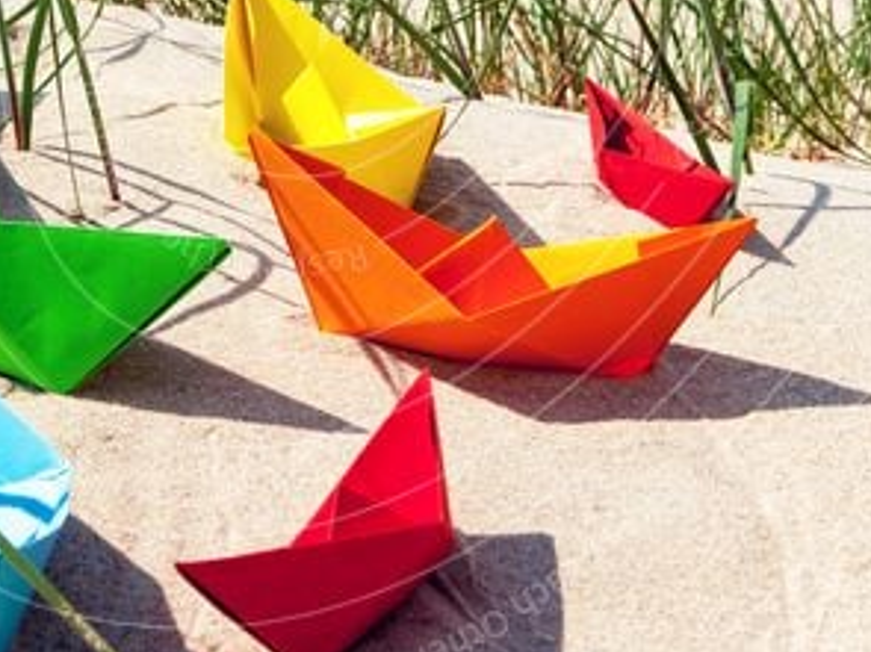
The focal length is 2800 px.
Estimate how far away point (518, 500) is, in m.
1.100
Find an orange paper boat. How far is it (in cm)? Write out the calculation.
Pixel: (488, 275)
Opposite edges: (287, 240), (689, 311)
Span in the image = √((689 - 287)² + (311 - 240)²) = 408 px
Real span ≈ 17.1 cm
Depth = focal length × real span / span in the image = 2800 × 17.1 / 408 = 117.4 cm
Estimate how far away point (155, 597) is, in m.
1.035
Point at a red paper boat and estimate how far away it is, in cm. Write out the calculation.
Pixel: (346, 547)
Opposite edges: (258, 635), (441, 446)
Span in the image = √((441 - 258)² + (635 - 446)²) = 263 px
Real span ≈ 9.5 cm
Depth = focal length × real span / span in the image = 2800 × 9.5 / 263 = 101.1 cm
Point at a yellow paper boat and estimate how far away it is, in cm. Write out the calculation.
Pixel: (317, 92)
Opposite edges: (228, 16), (420, 178)
Span in the image = √((420 - 228)² + (178 - 16)²) = 251 px
Real span ≈ 12.4 cm
Depth = focal length × real span / span in the image = 2800 × 12.4 / 251 = 138.3 cm
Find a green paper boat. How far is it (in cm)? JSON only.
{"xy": [1, 266], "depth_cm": 113.5}
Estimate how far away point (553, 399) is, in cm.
116.9
